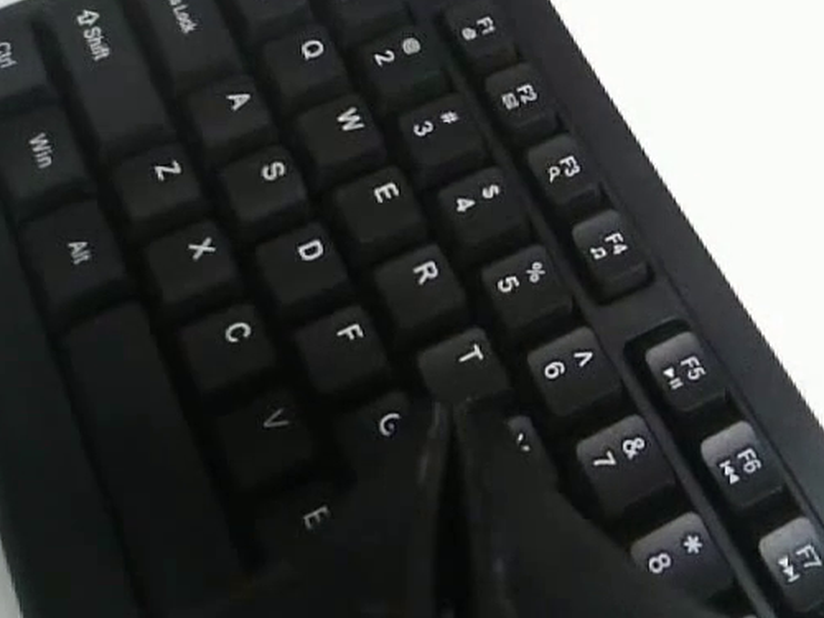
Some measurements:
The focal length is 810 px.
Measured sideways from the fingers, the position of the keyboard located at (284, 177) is 3.2 cm to the left.
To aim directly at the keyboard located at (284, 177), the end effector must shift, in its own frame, up.
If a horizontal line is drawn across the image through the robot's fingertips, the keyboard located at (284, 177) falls above it.
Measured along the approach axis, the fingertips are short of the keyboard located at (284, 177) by 6.2 cm.
